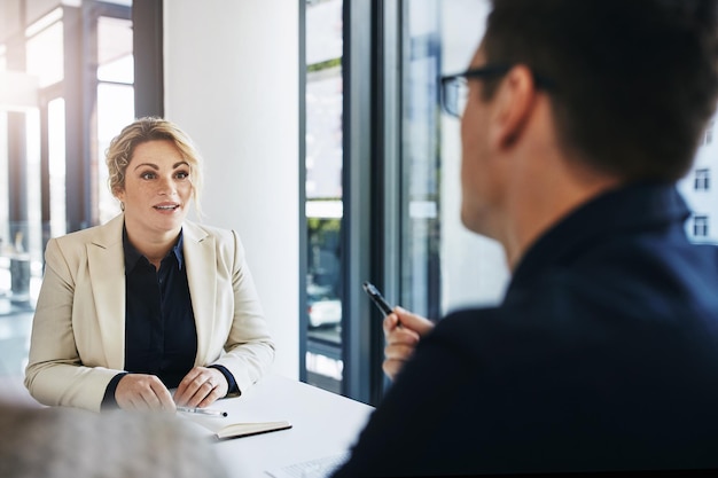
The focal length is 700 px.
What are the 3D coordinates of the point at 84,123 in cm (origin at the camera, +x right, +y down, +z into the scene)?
(-93, -39, 237)

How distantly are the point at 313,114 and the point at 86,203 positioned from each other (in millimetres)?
1168

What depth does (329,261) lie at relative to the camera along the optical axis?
125 inches

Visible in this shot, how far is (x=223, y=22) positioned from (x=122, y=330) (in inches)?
51.8

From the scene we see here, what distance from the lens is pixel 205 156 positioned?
2.63 m

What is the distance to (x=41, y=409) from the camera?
1.21 feet

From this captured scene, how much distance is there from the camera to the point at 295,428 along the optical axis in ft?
5.14

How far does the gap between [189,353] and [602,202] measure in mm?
1575

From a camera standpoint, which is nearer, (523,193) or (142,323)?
(523,193)

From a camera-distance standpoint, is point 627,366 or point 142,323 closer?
point 627,366

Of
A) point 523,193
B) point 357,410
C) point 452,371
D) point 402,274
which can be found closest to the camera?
point 452,371

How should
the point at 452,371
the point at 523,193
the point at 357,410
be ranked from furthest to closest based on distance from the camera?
the point at 357,410, the point at 523,193, the point at 452,371

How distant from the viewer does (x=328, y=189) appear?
3141mm

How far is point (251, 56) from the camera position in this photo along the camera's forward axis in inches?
108

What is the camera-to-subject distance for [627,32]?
690 mm

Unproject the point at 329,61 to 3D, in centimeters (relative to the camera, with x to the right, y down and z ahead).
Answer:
(-13, -79, 313)

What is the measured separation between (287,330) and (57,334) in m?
1.14

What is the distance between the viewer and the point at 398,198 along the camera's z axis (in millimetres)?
3080

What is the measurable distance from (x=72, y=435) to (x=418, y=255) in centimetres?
271

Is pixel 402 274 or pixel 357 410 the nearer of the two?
pixel 357 410

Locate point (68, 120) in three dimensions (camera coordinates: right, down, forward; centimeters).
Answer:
(-97, -40, 235)

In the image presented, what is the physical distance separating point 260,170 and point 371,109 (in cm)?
61

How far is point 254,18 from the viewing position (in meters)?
2.75
